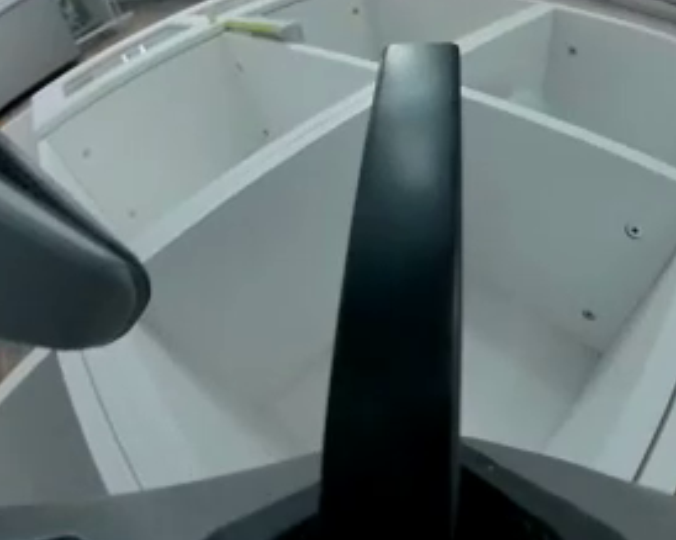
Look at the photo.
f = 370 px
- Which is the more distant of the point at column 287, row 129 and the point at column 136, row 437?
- the point at column 287, row 129
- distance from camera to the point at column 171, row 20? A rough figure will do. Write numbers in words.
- sixty-nine centimetres
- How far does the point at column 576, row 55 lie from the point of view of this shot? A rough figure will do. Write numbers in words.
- forty-one centimetres
